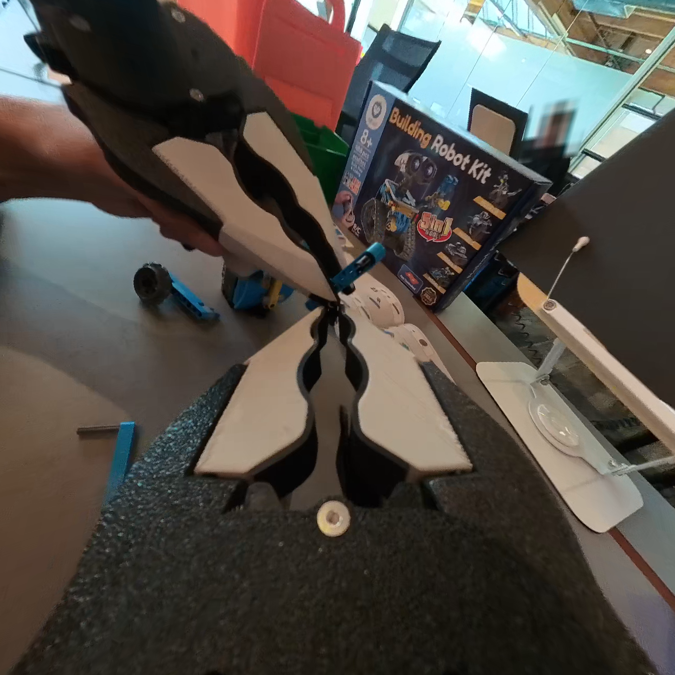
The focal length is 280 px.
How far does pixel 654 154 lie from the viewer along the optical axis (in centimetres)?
31.1

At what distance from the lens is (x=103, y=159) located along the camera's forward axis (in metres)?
0.14

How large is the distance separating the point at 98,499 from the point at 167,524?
0.17 metres

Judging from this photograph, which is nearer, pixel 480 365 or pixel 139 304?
pixel 139 304

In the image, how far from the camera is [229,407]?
79 millimetres

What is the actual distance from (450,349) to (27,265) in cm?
48.9

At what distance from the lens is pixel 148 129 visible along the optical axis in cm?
11.8

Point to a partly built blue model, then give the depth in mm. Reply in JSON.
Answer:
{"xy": [252, 292], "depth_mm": 279}

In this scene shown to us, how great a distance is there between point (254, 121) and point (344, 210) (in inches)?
18.46

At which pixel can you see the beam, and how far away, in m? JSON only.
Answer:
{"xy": [359, 264], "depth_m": 0.126}

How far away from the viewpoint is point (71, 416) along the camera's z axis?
0.618 ft

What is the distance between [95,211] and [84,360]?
215 millimetres

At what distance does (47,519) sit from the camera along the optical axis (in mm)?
154

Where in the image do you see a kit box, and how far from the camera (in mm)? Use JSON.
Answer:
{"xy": [438, 204], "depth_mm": 428}

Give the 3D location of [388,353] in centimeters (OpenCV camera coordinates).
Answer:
(1.8, 0.6, 9.9)

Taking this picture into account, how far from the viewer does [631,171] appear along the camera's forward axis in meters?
0.32

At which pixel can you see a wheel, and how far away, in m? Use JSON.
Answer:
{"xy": [151, 283], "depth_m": 0.263}

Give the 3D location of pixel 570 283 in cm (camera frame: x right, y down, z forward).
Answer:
(26.8, -6.2, 32.6)

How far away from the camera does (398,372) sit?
0.09m

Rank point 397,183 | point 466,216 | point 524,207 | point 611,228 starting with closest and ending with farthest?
point 611,228 → point 524,207 → point 466,216 → point 397,183

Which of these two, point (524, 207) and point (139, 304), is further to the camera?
point (524, 207)
